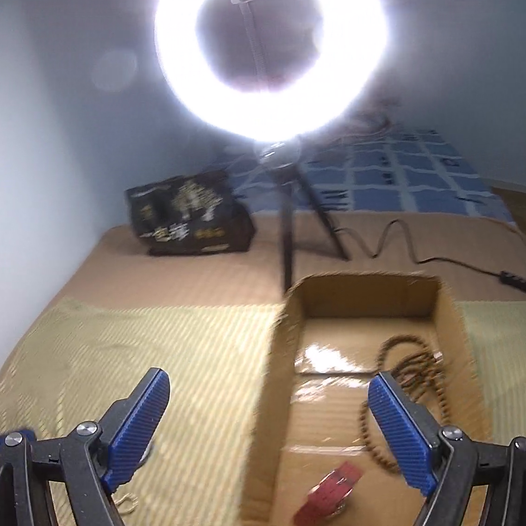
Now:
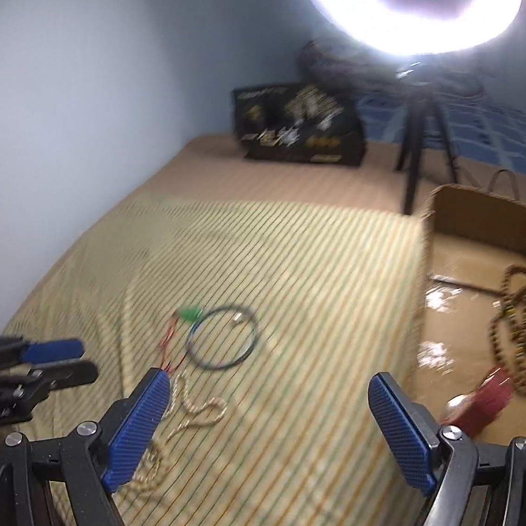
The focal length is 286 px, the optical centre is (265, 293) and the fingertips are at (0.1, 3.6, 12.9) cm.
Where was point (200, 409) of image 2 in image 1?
[119, 501]
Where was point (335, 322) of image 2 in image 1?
[211, 426]
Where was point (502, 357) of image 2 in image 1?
[370, 441]
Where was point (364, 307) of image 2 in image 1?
[236, 409]
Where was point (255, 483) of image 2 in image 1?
out of view
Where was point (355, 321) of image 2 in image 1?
[228, 424]
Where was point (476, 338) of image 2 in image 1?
[344, 425]
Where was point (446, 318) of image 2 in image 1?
[313, 409]
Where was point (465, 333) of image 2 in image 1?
[332, 422]
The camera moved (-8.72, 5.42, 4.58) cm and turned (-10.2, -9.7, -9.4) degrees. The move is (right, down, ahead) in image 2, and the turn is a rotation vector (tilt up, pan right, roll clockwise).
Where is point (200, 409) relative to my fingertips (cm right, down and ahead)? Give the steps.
Match in image 1: (119, 501)
Lens distortion: too large to triangulate
Depth ≈ 21.9 cm
Right of the camera ≈ -5.4 cm
Down from the camera ≈ 9.6 cm
From the fingertips = (right, down, depth) − fingertips = (-5.4, 9.6, 21.9) − (0.1, 3.6, 12.9) = (-5.5, 6.0, 9.0) cm
Between the fingers? no
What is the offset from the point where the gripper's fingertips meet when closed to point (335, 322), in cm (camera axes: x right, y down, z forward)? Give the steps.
Match in image 1: (211, 426)
Lens distortion: too large to triangulate
Depth ≈ 24.6 cm
Right of the camera ≈ 6.2 cm
Down from the camera ≈ 2.6 cm
From the fingertips = (right, down, depth) − fingertips = (6.2, 2.6, 24.6) − (0.1, 3.6, 12.9) = (6.1, -1.0, 11.7) cm
Between the fingers? no
